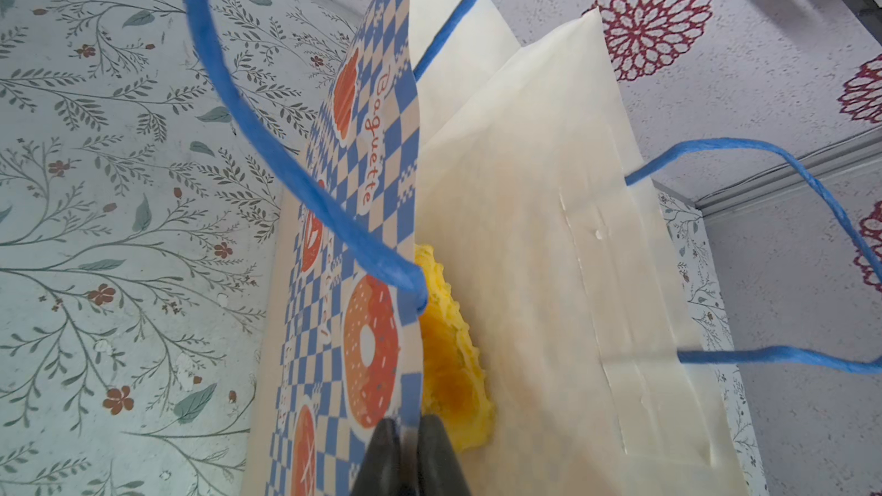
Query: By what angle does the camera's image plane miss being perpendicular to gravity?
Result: Approximately 36 deg.
